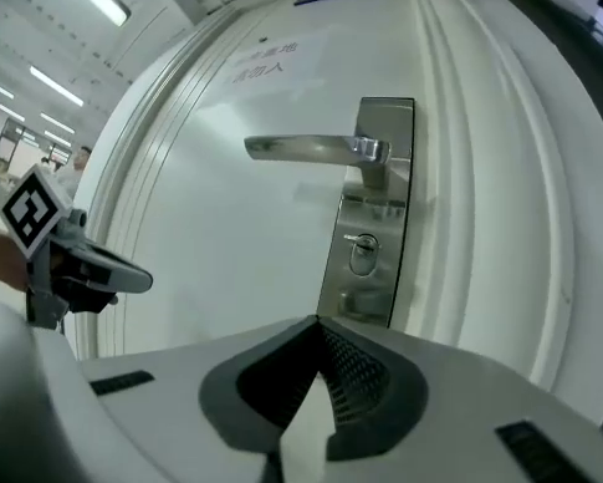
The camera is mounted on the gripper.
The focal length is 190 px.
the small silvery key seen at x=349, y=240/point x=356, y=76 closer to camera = small silvery key seen at x=349, y=240
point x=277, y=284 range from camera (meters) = 0.210
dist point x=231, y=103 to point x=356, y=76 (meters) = 0.251
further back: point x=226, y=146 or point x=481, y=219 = point x=226, y=146
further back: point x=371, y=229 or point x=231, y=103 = point x=231, y=103
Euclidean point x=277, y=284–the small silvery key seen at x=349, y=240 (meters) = 0.094
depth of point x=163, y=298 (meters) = 0.289
